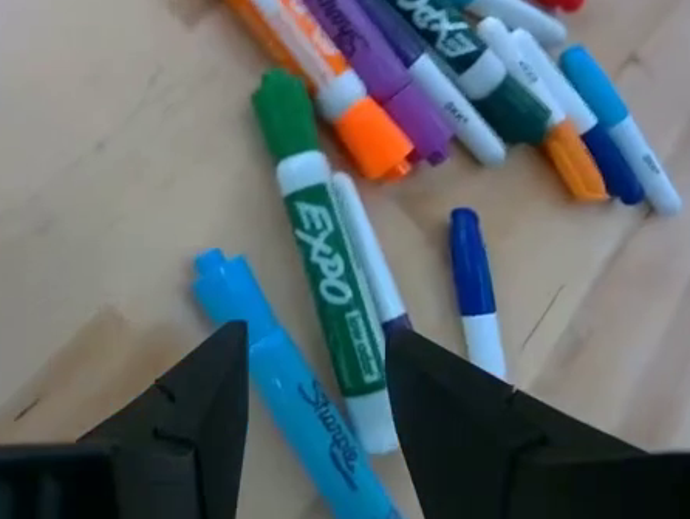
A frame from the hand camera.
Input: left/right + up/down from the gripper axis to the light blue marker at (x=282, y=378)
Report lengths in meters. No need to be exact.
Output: 0.01 m to the left, 0.02 m down.
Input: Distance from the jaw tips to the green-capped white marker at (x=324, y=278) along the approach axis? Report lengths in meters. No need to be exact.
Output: Around 0.04 m.
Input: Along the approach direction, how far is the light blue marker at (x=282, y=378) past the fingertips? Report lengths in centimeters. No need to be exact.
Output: Around 2 cm.
